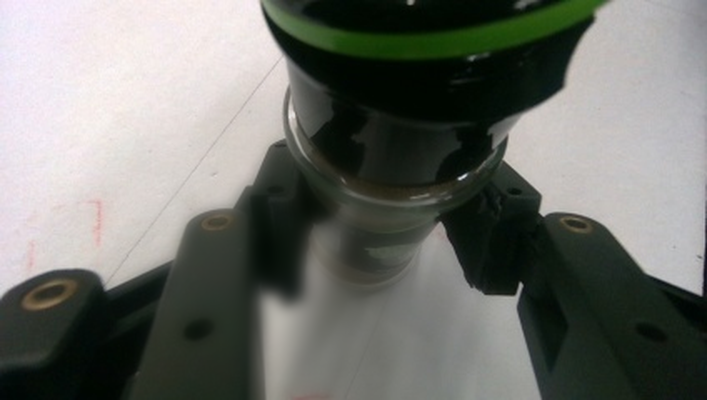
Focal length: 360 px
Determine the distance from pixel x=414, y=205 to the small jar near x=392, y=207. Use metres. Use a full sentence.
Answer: The real-world distance between pixel x=414, y=205 and the small jar near x=392, y=207 is approximately 0.004 meters.
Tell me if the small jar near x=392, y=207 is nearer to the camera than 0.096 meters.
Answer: Yes.
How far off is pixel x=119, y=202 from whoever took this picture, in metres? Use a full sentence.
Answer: The range from the camera to pixel x=119, y=202 is 0.140 meters.
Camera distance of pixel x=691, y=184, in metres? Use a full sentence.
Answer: The distance from the camera to pixel x=691, y=184 comes out to 0.159 meters.
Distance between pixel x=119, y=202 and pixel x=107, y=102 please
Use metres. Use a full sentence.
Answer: Pixel x=107, y=102 lies at a distance from pixel x=119, y=202 of about 0.052 meters.
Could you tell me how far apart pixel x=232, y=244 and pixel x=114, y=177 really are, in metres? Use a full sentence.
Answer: Pixel x=232, y=244 and pixel x=114, y=177 sit about 0.115 meters from each other.
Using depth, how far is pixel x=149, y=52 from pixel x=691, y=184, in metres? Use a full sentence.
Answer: The vector from pixel x=149, y=52 to pixel x=691, y=184 has a length of 0.256 meters.
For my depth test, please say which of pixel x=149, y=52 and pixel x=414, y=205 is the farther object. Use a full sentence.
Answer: Of pixel x=149, y=52 and pixel x=414, y=205, the more distant from the viewpoint is pixel x=149, y=52.
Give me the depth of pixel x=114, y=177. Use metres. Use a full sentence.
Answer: Along the camera's viewing axis, pixel x=114, y=177 is 0.145 meters out.
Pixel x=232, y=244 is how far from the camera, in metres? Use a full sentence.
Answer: The distance between the lens and pixel x=232, y=244 is 0.060 meters.
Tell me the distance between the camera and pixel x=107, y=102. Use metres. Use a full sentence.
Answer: Seen from the camera, pixel x=107, y=102 lies at a depth of 0.160 meters.
